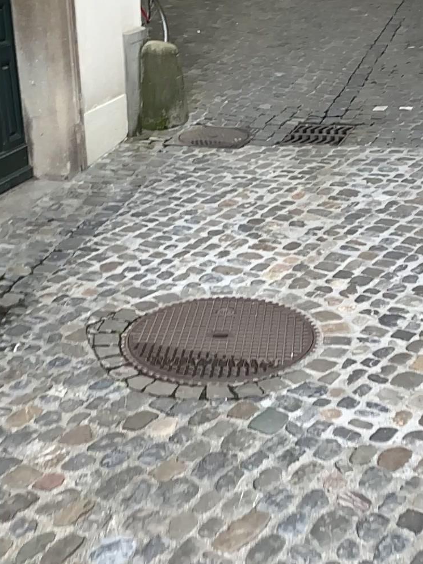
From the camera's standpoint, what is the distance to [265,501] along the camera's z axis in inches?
93.1

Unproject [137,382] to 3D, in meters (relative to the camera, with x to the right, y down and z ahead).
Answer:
(-0.25, 0.34, 3.02)

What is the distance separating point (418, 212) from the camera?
4479 millimetres

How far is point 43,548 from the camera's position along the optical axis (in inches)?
87.0

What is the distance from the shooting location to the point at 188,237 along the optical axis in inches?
169

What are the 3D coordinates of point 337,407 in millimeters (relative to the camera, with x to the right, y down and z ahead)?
(392, 393, 2800)

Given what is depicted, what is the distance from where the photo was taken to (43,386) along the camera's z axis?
3.01m

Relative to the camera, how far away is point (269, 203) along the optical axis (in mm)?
4717

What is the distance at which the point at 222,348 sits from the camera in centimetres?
320

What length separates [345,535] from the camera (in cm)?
221

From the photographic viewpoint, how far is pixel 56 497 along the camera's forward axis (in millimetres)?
2415

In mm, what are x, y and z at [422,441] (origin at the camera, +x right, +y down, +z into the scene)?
(610, 463, 2597)
